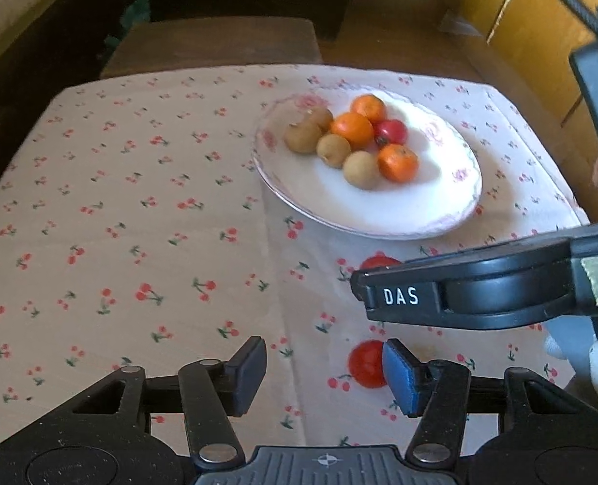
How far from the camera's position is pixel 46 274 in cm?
21.2

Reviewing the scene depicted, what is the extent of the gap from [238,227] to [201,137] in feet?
0.361

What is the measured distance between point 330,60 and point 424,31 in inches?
20.57

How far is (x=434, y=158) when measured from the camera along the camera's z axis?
303 mm

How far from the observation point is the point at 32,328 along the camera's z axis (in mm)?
188

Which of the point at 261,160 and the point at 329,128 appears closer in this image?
the point at 261,160

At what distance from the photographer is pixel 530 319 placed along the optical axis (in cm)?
8.0

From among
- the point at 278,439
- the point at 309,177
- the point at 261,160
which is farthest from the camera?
the point at 309,177

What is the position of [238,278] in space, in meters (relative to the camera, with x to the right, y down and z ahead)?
(-0.039, 0.023, 0.231)

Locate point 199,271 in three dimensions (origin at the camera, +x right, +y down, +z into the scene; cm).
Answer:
(-6.5, 1.8, 23.1)

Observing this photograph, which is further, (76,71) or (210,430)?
(76,71)

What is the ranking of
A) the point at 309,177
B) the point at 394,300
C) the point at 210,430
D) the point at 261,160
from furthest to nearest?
the point at 309,177
the point at 261,160
the point at 394,300
the point at 210,430

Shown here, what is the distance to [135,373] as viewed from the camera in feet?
0.294

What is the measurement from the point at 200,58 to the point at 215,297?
31.5 centimetres

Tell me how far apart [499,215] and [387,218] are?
115 mm

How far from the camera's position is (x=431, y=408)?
0.237 ft

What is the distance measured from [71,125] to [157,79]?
11.1 centimetres

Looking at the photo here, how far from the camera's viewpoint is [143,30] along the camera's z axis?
434mm

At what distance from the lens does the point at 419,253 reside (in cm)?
25.5

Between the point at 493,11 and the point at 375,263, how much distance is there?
1101mm

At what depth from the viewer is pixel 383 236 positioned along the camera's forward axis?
21.8cm

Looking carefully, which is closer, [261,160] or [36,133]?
[261,160]

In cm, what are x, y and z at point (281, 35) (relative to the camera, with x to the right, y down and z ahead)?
(-2.9, -28.5, 43.9)
